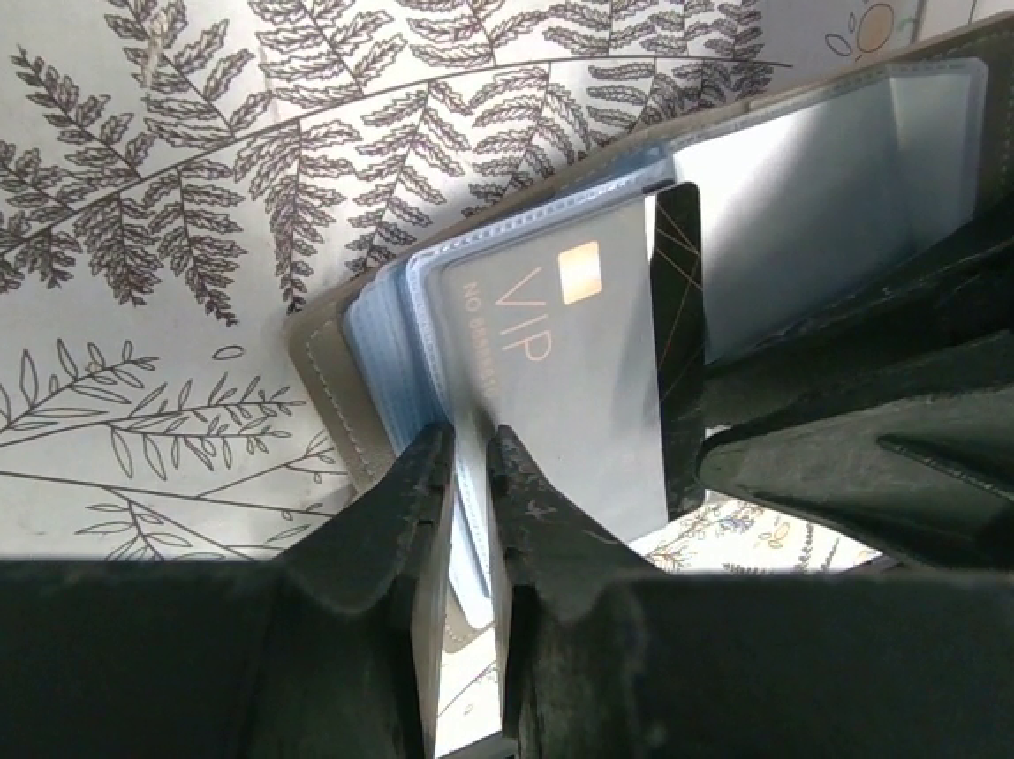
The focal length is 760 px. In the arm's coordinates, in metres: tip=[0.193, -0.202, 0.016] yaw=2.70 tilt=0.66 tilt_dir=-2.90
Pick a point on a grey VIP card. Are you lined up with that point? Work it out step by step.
Grey VIP card: pixel (543, 299)
Where the gripper would land if lowered vertically: (465, 439)
Gap right in the picture ≈ 0.015 m
Gap up in the picture ≈ 0.027 m
Picture right, in the arm's axes = (cos(yaw), sin(yaw)) = (cos(2.70), sin(2.70)) = (-0.904, 0.427)
Picture up, in the arm's axes = (-sin(yaw), cos(yaw)) = (-0.427, -0.904)
Move = gap right · picture right + gap up · picture up = 0.015 · (-0.904, 0.427) + 0.027 · (-0.427, -0.904) = (-0.025, -0.018) m
New position = tip + move = (0.193, -0.202) + (-0.025, -0.018) = (0.168, -0.220) m
Distance to move = √((-0.025)² + (-0.018)²) = 0.031 m
Lined up (within 0.02 m)? 0.031 ≥ 0.02, so no
